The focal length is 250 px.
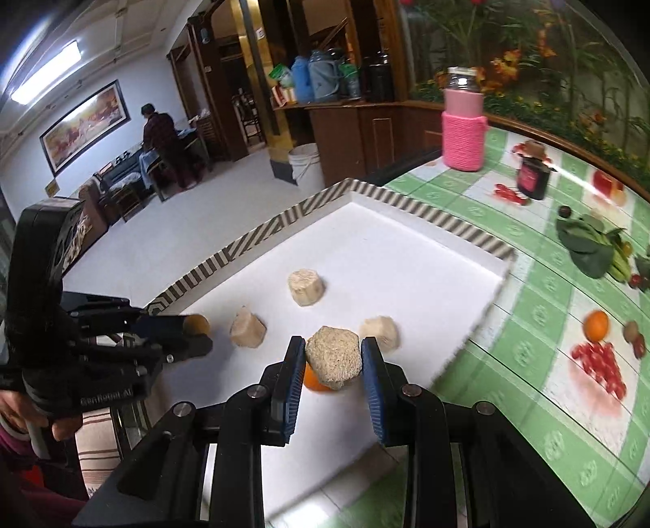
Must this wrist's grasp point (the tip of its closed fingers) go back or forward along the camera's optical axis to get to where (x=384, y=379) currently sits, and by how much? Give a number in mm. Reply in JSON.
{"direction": "back", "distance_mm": 46}

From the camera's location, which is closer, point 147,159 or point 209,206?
point 209,206

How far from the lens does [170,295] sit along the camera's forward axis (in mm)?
220

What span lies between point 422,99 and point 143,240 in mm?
2794

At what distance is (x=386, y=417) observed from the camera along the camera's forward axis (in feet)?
0.221

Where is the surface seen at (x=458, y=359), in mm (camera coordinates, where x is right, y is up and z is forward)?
(95, -60, 165)

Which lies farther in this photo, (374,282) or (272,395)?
(374,282)

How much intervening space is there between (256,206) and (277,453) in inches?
81.29

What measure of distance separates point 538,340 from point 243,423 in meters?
0.223

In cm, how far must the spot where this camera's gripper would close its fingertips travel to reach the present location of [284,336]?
8.5

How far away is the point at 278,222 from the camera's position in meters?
0.270

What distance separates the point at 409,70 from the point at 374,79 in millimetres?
202

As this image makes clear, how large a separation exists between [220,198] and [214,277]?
2440mm

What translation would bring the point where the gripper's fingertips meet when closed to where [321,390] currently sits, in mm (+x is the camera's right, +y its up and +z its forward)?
(-8, -38, 29)

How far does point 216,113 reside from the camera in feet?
8.664

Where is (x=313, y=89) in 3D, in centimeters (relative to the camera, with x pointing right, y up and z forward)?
(-11.3, 117.5, 121.2)

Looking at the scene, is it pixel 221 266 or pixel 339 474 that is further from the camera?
pixel 221 266

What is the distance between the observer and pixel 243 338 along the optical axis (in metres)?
0.191

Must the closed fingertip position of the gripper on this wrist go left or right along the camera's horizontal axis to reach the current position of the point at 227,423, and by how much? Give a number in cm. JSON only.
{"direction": "left", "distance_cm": 3.1}

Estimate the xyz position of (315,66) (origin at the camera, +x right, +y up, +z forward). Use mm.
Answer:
(-95, 1241, 1056)

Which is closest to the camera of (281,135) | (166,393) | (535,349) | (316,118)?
(535,349)

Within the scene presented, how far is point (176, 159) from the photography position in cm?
260.1

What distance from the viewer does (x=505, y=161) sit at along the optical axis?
382 mm

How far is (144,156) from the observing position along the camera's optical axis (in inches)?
94.23

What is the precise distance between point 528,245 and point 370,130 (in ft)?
4.199

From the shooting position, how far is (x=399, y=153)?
4.309 ft

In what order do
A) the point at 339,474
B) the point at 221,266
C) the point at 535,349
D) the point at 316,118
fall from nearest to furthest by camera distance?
the point at 339,474, the point at 535,349, the point at 221,266, the point at 316,118
